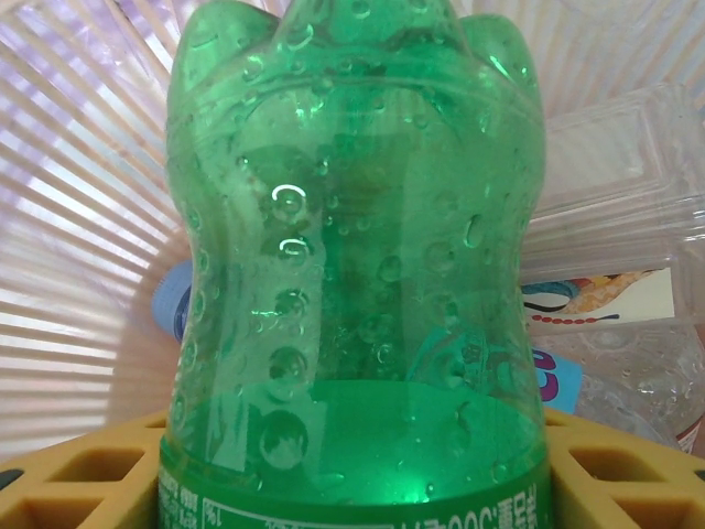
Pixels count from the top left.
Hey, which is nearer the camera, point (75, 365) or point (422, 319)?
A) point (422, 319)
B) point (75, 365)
A)
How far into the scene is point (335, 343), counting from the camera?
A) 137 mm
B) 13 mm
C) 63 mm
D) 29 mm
C)
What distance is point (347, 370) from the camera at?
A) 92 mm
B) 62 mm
B)
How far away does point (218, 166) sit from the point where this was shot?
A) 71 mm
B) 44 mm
A)
